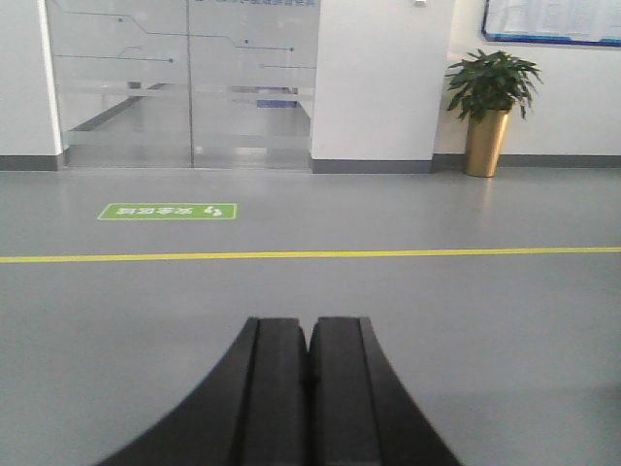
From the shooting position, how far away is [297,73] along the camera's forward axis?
359.9cm

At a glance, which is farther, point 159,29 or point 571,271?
point 159,29

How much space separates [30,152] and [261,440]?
3960mm

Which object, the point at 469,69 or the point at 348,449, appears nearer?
the point at 348,449

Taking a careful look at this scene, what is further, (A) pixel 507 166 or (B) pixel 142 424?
(A) pixel 507 166

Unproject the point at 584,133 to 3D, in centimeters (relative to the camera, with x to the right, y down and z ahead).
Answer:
(247.6, -70.2, 423.4)

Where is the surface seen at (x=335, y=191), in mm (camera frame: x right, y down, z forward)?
(227, -150, 3369)

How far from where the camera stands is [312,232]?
265.6 centimetres

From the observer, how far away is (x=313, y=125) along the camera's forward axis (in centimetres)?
369.7

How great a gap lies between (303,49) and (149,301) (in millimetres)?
2370

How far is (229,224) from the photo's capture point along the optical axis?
2701mm

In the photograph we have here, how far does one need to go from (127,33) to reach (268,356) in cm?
372.0

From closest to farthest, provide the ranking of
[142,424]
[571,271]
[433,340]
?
[142,424] < [433,340] < [571,271]

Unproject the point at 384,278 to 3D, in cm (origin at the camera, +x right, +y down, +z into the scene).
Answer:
(36.4, 29.1, 212.8)

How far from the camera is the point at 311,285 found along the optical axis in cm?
205.9

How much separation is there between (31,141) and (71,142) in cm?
26.1

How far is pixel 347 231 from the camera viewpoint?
270.1 centimetres

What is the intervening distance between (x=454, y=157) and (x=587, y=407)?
2842 mm

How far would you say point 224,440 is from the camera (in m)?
0.09

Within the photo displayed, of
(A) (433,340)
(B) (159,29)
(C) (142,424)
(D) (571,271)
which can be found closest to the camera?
(C) (142,424)

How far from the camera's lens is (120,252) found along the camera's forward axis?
2.30 metres

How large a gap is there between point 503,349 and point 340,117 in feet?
7.90

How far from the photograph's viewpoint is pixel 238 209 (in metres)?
2.95
